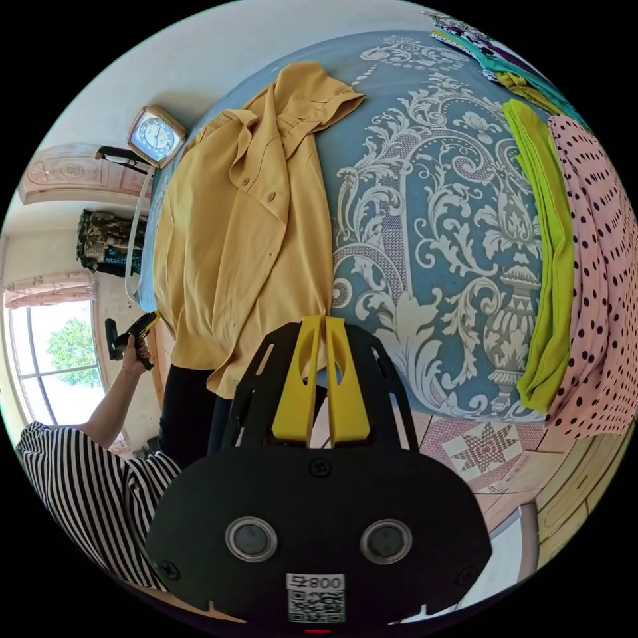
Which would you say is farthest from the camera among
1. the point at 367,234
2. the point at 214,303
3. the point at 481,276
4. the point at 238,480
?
the point at 214,303

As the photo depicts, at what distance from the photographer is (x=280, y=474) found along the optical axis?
0.140ft

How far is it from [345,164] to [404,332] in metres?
0.238

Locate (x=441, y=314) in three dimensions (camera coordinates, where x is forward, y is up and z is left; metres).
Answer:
(0.168, 0.011, -0.125)

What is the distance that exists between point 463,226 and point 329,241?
0.158 m

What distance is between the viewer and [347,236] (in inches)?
8.40

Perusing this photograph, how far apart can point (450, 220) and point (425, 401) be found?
0.203 m

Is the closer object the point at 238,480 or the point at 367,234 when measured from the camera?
the point at 238,480

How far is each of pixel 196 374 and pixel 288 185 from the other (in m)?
0.484

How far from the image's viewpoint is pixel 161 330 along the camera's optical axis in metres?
2.436

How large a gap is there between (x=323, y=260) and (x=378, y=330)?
108 millimetres

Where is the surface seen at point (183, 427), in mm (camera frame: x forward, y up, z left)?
(377, -277, 372)

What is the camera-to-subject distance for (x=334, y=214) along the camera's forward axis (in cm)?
21.9

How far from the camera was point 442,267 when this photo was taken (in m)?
0.164

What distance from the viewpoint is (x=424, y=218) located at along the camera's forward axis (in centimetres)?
16.7

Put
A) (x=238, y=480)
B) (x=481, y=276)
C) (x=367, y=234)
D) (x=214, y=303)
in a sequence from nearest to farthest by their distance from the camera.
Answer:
1. (x=238, y=480)
2. (x=481, y=276)
3. (x=367, y=234)
4. (x=214, y=303)

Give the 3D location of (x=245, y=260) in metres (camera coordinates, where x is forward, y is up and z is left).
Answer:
(0.288, 0.108, 0.125)

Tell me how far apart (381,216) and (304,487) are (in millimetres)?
241

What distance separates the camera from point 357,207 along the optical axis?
20.3cm

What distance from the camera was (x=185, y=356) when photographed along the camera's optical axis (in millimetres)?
411

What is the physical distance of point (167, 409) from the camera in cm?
38.1

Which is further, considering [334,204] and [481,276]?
[334,204]

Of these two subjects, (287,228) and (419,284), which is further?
(287,228)
